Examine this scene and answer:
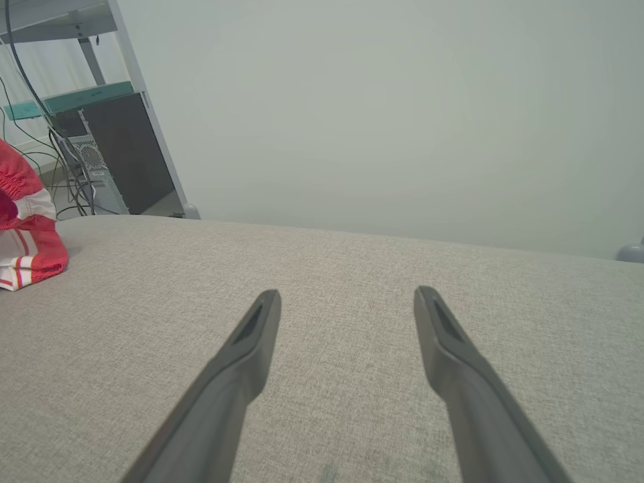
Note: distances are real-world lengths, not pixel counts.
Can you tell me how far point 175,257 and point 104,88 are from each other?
1.06 meters

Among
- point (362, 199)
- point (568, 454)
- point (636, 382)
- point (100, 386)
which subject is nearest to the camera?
point (568, 454)

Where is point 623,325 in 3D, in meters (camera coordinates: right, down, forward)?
(0.210, 0.059, 0.215)

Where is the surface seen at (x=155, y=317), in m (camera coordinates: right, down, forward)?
(-0.132, 0.061, 0.270)

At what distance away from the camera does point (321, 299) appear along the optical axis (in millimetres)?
267

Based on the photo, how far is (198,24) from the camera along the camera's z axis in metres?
0.58

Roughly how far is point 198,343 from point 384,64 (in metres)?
0.47

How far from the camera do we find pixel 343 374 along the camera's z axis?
0.20 meters

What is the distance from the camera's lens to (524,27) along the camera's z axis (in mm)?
414

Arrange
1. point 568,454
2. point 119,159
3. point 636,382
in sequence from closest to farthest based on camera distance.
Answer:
point 568,454, point 636,382, point 119,159

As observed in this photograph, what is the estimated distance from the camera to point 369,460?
0.16 m

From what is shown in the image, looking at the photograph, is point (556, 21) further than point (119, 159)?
No

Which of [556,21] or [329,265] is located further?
[556,21]

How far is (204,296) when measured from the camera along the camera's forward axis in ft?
0.94

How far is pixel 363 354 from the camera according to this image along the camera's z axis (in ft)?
0.70

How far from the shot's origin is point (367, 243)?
1.149 feet

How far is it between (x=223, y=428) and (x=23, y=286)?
0.40m

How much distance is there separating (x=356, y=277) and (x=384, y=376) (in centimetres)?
10.7

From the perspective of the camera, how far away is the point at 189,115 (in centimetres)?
70.2

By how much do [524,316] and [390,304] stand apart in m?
0.10

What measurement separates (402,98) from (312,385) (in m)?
0.47

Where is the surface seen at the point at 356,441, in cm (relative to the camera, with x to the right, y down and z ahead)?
(1.8, 10.2, 16.7)

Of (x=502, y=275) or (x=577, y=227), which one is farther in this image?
(x=577, y=227)
